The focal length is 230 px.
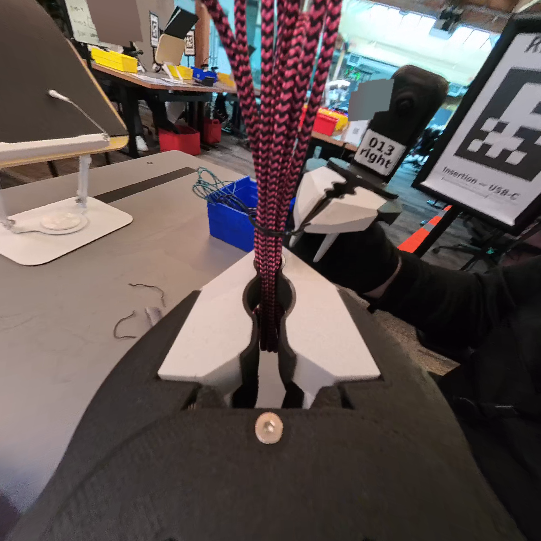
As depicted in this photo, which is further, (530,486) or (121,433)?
(530,486)

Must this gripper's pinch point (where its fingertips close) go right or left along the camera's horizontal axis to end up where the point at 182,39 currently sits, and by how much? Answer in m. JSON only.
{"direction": "left", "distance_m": 0.855}

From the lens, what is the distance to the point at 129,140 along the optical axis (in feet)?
7.555

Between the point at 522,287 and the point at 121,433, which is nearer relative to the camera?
the point at 121,433

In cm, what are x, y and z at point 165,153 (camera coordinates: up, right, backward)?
(46.7, -42.2, -90.9)

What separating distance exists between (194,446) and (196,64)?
5232 millimetres

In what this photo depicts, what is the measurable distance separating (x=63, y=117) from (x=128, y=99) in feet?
7.839

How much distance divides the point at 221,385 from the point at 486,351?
388 millimetres

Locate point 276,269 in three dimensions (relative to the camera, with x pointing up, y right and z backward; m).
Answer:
(0.000, 0.003, -0.111)

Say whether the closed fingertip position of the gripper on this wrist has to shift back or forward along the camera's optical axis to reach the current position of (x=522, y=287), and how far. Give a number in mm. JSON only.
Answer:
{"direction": "forward", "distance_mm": 157}

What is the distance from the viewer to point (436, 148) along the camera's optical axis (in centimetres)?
53.7

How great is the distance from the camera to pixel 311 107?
6.8 cm

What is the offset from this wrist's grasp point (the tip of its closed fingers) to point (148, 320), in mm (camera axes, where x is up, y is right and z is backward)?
(-97, -199, -218)

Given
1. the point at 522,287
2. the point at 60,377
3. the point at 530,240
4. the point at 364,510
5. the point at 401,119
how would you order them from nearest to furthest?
the point at 364,510
the point at 401,119
the point at 60,377
the point at 522,287
the point at 530,240

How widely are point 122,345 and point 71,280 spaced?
16.7 cm

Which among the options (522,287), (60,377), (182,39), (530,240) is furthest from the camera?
(182,39)

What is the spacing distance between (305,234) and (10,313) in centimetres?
43.8

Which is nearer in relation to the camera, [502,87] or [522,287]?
[522,287]

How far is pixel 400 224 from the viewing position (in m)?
2.847

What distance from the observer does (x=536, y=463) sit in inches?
7.94

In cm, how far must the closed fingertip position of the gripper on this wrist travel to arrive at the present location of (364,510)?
12.7

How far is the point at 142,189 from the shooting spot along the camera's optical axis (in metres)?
0.667

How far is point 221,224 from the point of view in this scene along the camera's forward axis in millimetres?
539

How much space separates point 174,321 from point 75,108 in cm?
56.3

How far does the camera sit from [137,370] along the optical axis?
6.5 cm

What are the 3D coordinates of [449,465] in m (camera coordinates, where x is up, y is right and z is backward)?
(-0.040, 0.037, -0.047)

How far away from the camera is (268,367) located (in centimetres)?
35.9
